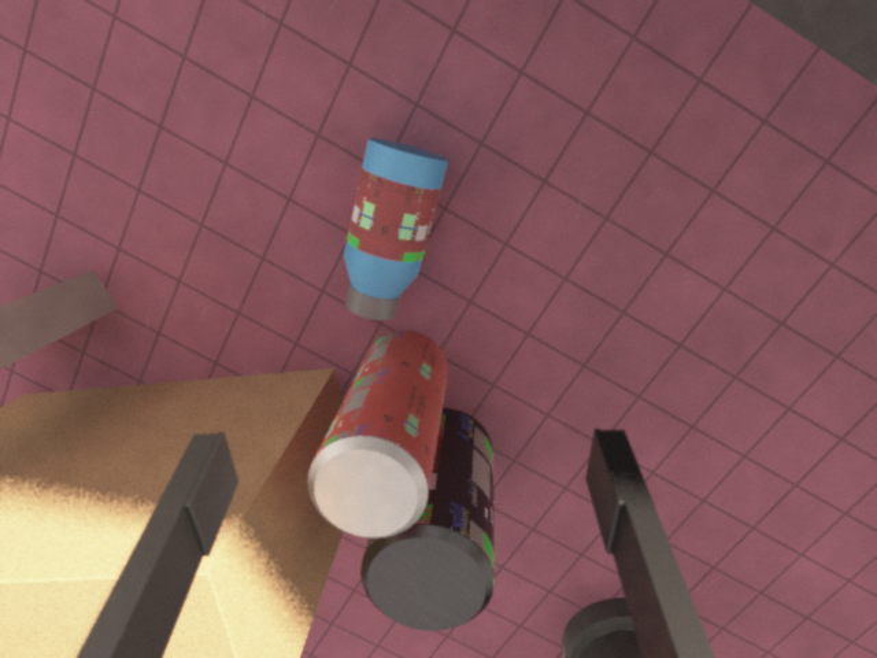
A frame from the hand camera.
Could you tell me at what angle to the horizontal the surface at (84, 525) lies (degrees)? 90
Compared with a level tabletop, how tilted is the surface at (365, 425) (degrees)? 90
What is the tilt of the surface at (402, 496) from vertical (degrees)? 90
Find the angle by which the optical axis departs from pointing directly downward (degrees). 21
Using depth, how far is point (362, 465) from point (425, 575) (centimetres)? 7
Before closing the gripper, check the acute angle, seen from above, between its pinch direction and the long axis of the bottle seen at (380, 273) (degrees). 74
